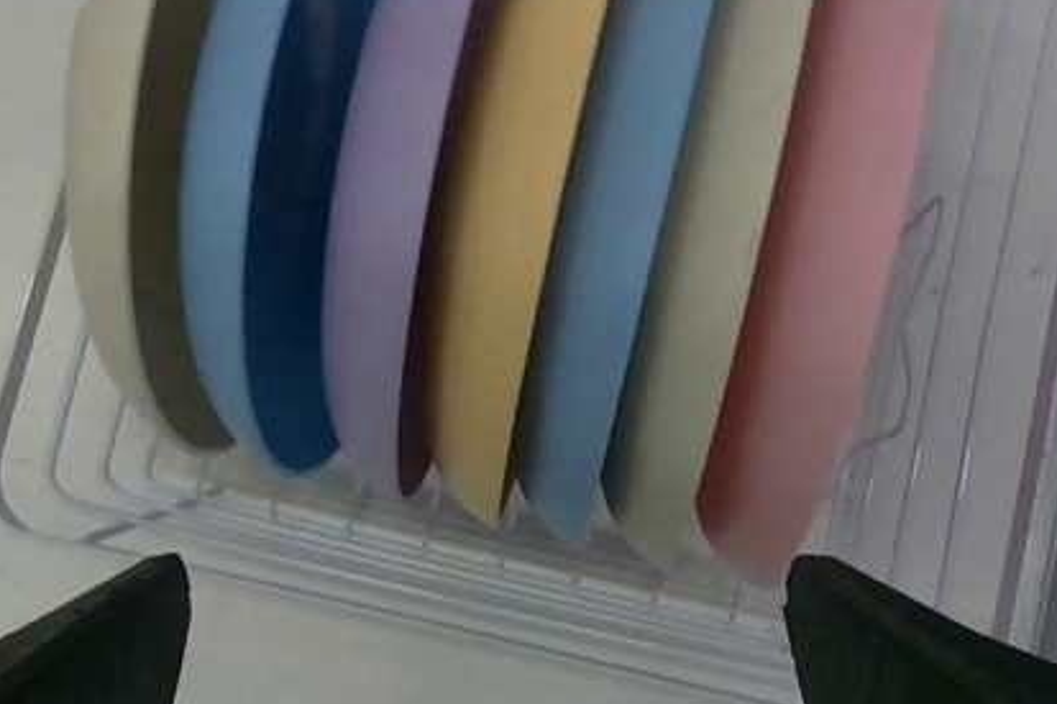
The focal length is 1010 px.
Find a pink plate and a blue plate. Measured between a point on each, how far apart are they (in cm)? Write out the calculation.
Pink plate: at (879, 6), depth ≈ 21.7 cm
Blue plate: at (656, 26), depth ≈ 21.5 cm
Gap in the image plane ≈ 4.9 cm
Depth gap = 21.7 - 21.5 = 0.2 cm
Straight-line distance = sqrt(gap in the image plane^2 + depth gap^2) = sqrt(4.9^2 + 0.2^2) = 4.9 cm
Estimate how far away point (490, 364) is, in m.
0.23
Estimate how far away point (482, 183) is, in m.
0.22
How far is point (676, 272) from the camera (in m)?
0.22
